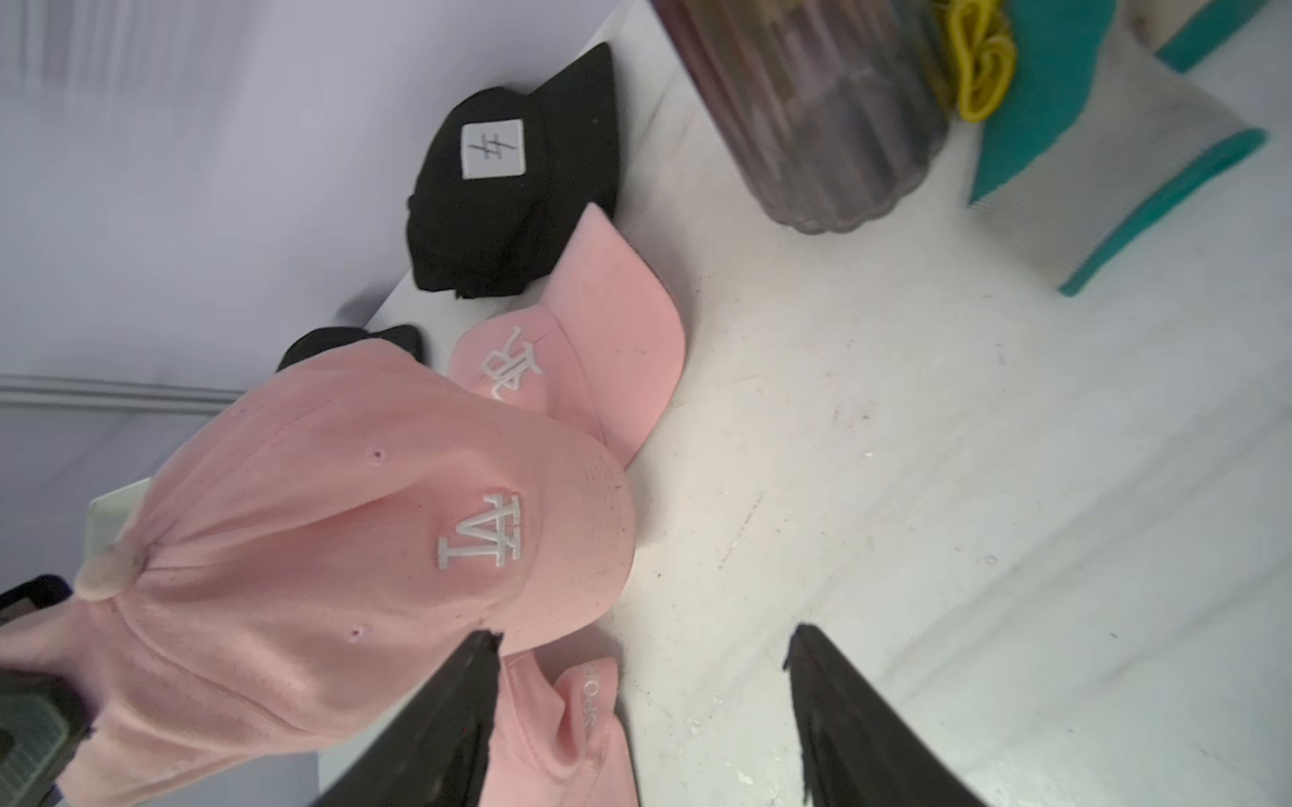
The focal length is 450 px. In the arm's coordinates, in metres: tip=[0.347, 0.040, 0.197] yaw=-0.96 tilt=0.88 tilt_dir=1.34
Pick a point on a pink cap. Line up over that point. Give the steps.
Pink cap: at (581, 357)
Where the gripper would land: (863, 546)
Gap right in the picture ≈ -0.170 m
Gap up in the picture ≈ 0.111 m
Picture right, in the arm's axes = (cos(yaw), sin(yaw)) = (cos(-0.96), sin(-0.96)) = (0.574, -0.819)
Picture up, in the arm's axes = (-sin(yaw), cos(yaw)) = (0.819, 0.574)
Move = gap right × picture right + gap up × picture up = -0.170 × (0.574, -0.819) + 0.111 × (0.819, 0.574) = (-0.007, 0.203) m
New position = tip + move = (0.347, 0.040) + (-0.007, 0.203) = (0.340, 0.243) m
Distance to move = √((-0.007)² + 0.203²) = 0.203 m
Already lined up (within 0.02 m)? 0.203 ≥ 0.02, so no
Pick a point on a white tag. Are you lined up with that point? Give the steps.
White tag: at (491, 141)
Where the gripper would land: (863, 546)
Gap right in the picture ≈ -0.253 m
Gap up in the picture ≈ 0.289 m
Picture right, in the arm's axes = (cos(yaw), sin(yaw)) = (cos(-0.96), sin(-0.96)) = (0.574, -0.819)
Picture up, in the arm's axes = (-sin(yaw), cos(yaw)) = (0.819, 0.574)
Move = gap right × picture right + gap up × picture up = -0.253 × (0.574, -0.819) + 0.289 × (0.819, 0.574) = (0.091, 0.373) m
New position = tip + move = (0.347, 0.040) + (0.091, 0.373) = (0.438, 0.413) m
Distance to move = √(0.091² + 0.373²) = 0.384 m
Lined up (within 0.02 m)? 0.384 ≥ 0.02, so no
